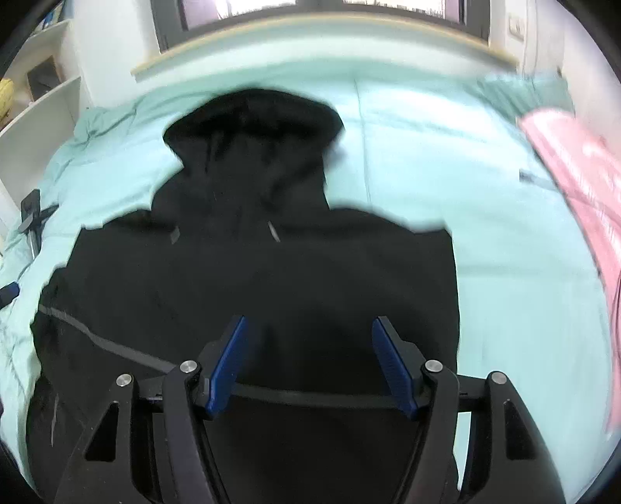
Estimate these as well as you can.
mint bedsheet pixel - column 485, row 202
